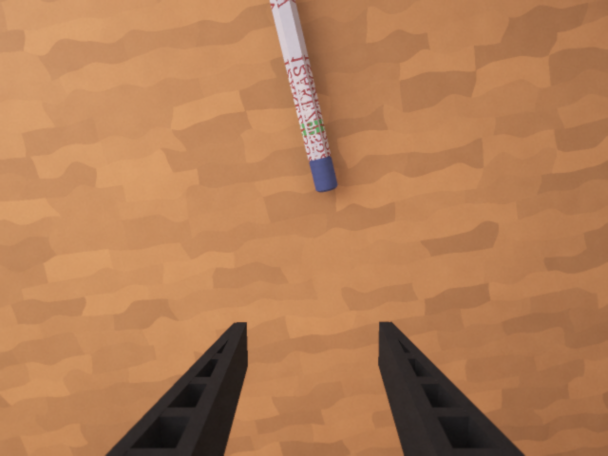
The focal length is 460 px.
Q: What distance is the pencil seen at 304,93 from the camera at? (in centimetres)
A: Approximately 19.5 centimeters
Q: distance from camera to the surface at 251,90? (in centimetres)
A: Approximately 20.4 centimeters
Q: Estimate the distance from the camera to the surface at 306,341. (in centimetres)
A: Approximately 23.3 centimeters
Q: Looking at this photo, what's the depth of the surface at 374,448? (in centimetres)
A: Approximately 24.8 centimeters
